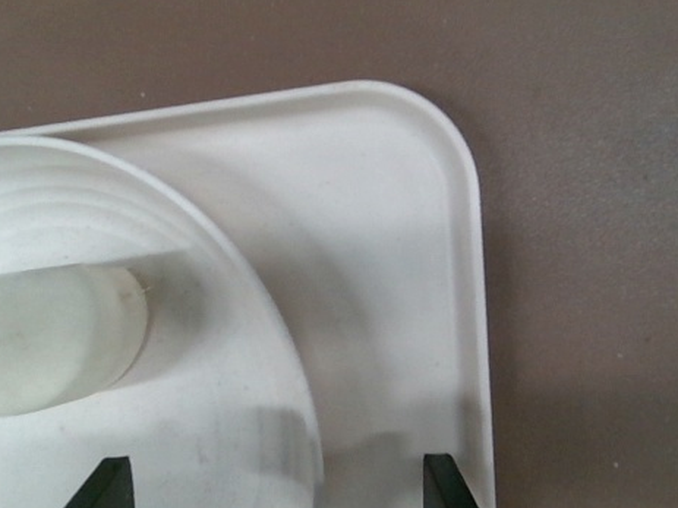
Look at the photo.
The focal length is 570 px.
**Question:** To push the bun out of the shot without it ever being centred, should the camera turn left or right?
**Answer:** Right

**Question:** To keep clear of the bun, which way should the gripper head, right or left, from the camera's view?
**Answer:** Right

